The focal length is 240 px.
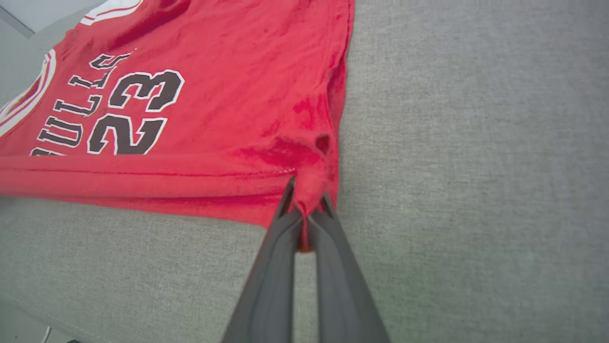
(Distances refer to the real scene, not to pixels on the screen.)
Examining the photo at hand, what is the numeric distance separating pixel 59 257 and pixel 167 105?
14.7 cm

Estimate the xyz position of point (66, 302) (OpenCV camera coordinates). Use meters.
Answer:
(-0.174, 0.100, 0.161)

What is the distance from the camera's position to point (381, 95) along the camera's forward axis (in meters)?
0.155

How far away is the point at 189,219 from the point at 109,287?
0.247ft

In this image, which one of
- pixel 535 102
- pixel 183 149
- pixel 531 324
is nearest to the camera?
pixel 531 324

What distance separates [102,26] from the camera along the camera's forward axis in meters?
0.285

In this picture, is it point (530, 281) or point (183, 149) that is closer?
point (530, 281)

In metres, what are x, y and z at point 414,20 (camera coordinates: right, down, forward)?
(0.086, -0.114, 0.176)

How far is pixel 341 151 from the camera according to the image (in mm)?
147

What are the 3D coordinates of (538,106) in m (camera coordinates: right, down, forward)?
(0.138, -0.036, 0.130)

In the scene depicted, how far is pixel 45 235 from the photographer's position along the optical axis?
0.185 meters

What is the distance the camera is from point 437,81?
150 millimetres

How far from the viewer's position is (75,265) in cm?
16.8

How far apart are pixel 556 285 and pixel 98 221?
28.9 centimetres

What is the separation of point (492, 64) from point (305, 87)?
12.4 centimetres

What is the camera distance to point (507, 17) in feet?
0.527

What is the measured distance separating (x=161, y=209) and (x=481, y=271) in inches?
7.83

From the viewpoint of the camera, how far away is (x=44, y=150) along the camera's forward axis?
21.6 cm

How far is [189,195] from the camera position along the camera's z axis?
0.160m

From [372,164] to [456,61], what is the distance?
0.308ft

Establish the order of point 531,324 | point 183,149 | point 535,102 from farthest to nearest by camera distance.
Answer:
point 183,149
point 535,102
point 531,324

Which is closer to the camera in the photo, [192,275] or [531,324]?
[531,324]

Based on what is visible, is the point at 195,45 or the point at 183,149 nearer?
the point at 183,149
